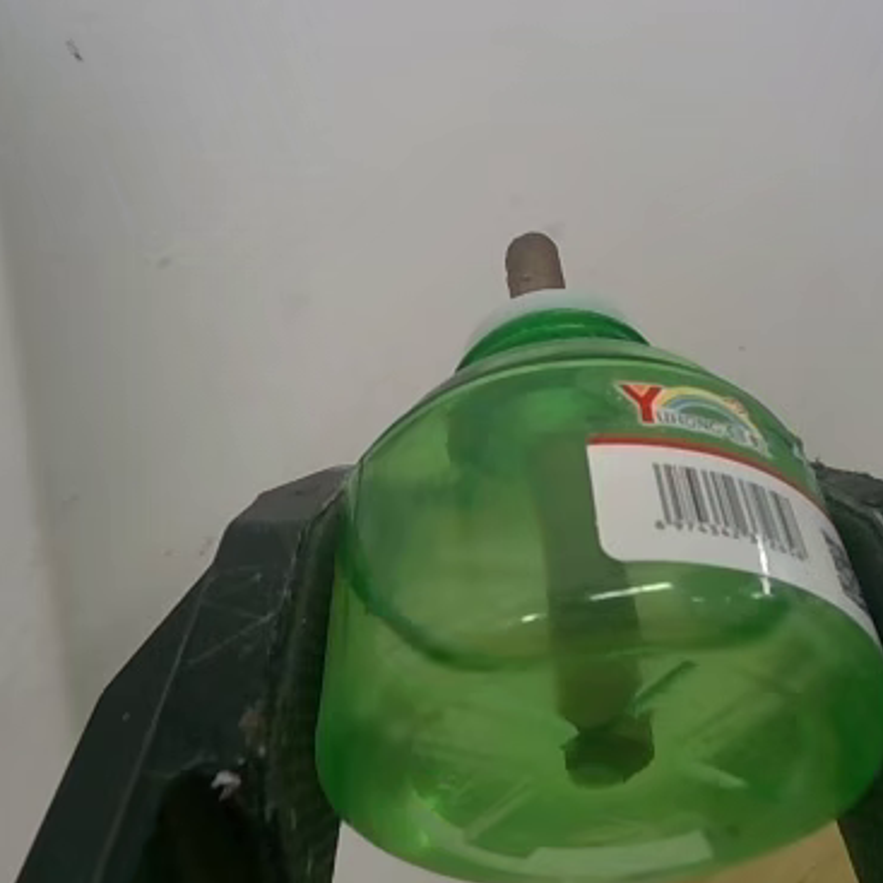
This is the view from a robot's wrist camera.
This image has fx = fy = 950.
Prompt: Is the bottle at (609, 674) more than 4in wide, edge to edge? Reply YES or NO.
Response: NO

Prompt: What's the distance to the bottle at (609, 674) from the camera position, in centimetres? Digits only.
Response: 6.4

